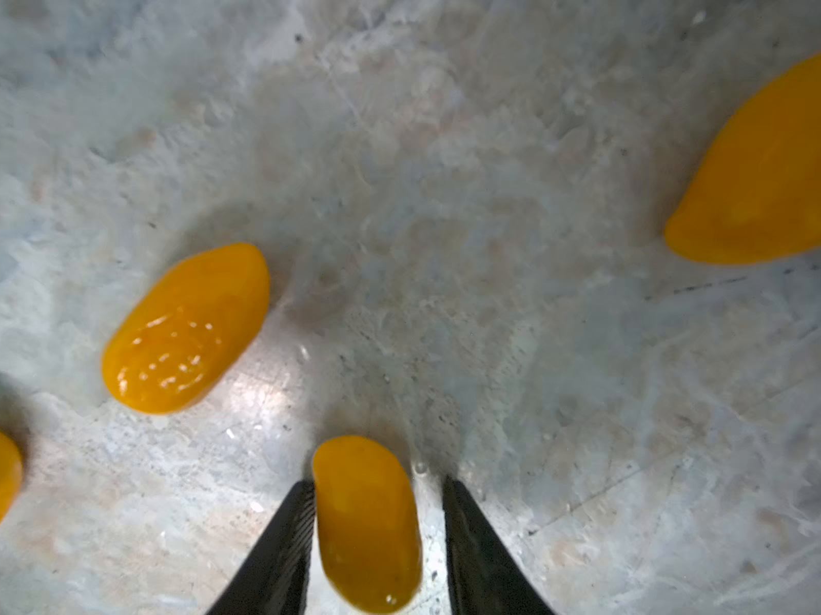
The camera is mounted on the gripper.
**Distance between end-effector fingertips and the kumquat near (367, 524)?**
1.9 centimeters

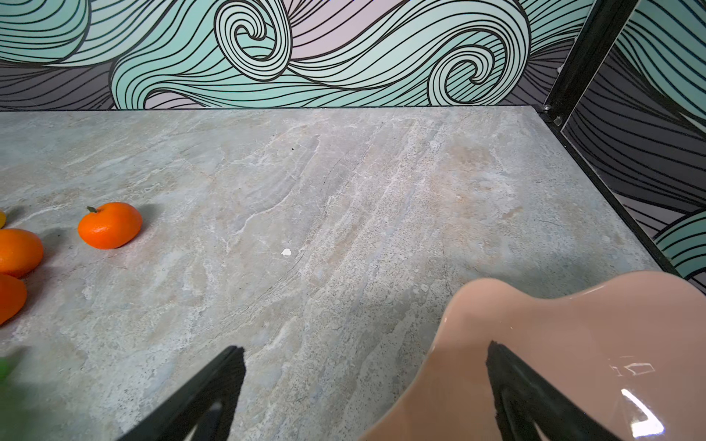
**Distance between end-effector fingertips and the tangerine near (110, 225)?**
25.4 centimeters

